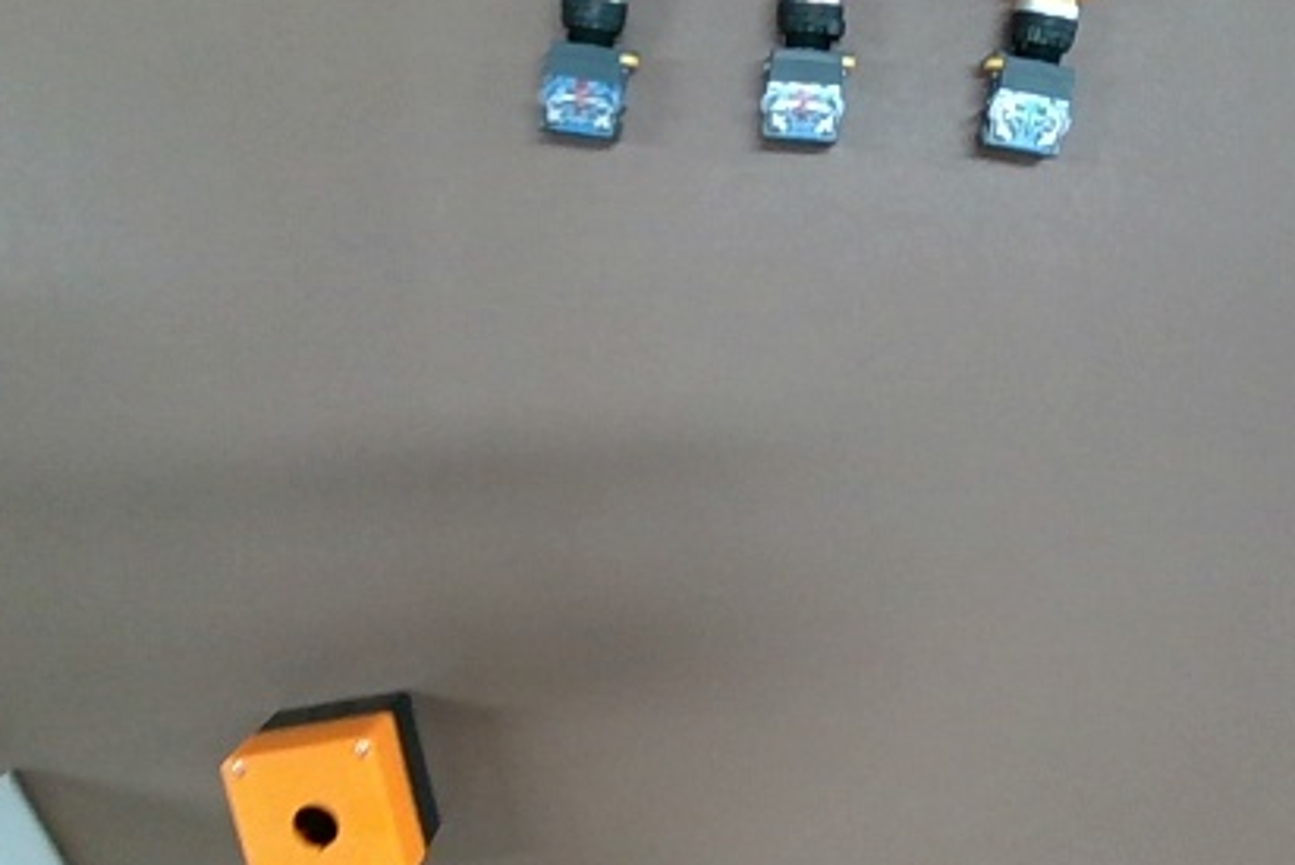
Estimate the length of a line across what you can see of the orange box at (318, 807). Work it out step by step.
Physical span ≈ 8.7 cm
Edges: (235, 829), (424, 781)
Span in pixels = √((424 − 235)² + (829 − 781)²) = 195 px
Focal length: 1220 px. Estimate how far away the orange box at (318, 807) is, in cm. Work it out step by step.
Distance = focal length × physical span ÷ span in pixels = 1220 × 8.7 ÷ 195 = 54.4 cm
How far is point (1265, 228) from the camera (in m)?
0.580
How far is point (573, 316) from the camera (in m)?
0.586
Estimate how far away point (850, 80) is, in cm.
56.7
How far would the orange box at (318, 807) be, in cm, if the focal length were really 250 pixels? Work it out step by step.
Distance = focal length × physical span ÷ span in pixels = 250 × 8.7 ÷ 195 = 11.2 cm
